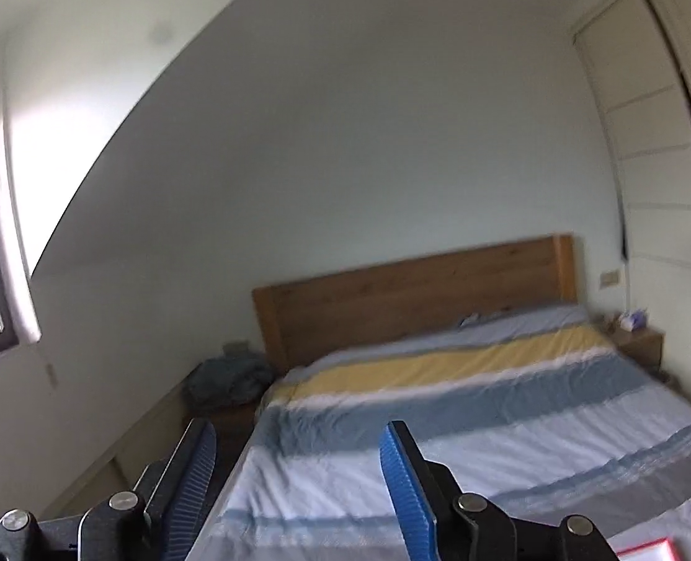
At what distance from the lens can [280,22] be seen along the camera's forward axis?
3.944 feet

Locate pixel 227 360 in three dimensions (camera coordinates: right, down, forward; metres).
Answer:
(-0.671, 0.454, 2.088)

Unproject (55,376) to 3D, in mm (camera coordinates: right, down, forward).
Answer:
(-1012, 312, 1029)

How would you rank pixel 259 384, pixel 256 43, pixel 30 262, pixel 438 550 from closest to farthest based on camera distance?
pixel 438 550 < pixel 30 262 < pixel 256 43 < pixel 259 384

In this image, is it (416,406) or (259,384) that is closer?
(416,406)

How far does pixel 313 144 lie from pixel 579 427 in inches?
72.01

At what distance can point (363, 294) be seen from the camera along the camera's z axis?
2.047 m

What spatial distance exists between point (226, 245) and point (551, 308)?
6.017 ft

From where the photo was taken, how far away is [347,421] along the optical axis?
55.16 inches

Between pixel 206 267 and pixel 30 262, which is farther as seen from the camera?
pixel 206 267

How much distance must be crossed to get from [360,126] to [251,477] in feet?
5.869

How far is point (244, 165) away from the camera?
80.49 inches

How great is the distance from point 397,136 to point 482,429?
1.538 metres

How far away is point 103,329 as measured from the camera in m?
1.365

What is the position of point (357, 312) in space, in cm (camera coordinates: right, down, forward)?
(6.6, 16.9, 205.7)

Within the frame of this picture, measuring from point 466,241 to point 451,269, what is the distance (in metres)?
0.188

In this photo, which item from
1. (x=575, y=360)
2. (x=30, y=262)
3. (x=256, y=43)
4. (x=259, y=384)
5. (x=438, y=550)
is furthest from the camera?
(x=259, y=384)

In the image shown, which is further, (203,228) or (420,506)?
(203,228)

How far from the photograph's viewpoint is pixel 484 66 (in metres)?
1.908

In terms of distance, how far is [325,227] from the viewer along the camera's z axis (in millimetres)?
2066

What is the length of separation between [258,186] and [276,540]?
5.776 ft

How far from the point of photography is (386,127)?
78.56 inches

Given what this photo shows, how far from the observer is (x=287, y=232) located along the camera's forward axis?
2078 millimetres
